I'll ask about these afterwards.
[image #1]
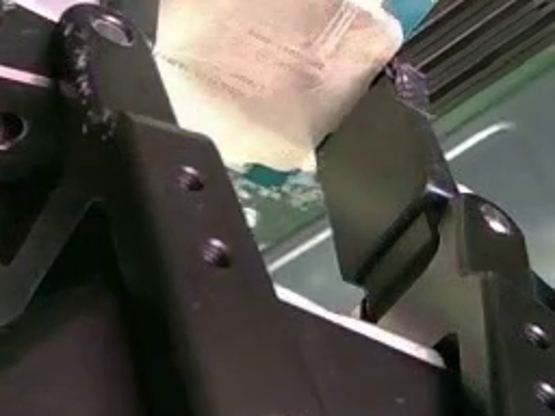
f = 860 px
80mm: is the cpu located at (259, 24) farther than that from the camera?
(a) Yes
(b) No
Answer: a
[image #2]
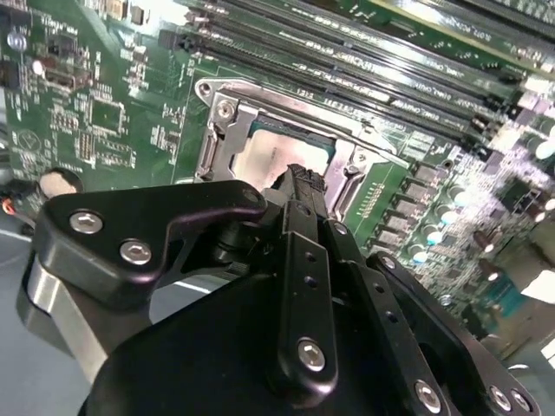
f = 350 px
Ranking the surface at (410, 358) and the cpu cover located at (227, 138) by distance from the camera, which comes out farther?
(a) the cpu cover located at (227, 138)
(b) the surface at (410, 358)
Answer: a
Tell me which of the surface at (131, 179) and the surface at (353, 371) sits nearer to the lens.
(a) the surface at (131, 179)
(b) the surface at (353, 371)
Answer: b
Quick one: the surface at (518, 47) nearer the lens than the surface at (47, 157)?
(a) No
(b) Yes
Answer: b
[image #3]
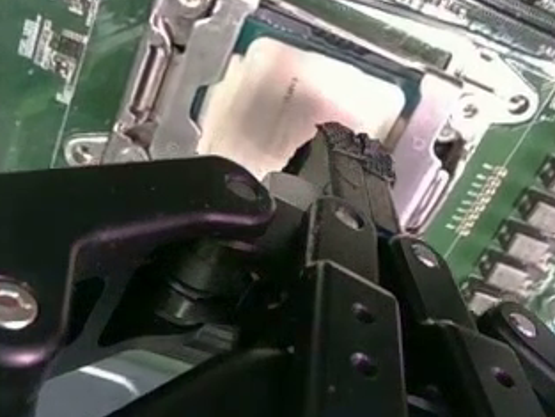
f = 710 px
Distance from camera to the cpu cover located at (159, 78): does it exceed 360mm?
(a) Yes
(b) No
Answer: b
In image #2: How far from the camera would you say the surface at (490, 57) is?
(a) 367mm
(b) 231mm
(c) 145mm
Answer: c
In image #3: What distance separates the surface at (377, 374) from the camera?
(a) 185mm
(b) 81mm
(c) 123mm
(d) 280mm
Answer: b
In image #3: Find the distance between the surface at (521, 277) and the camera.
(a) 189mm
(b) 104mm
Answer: a
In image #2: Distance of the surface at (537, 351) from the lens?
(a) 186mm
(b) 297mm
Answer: a
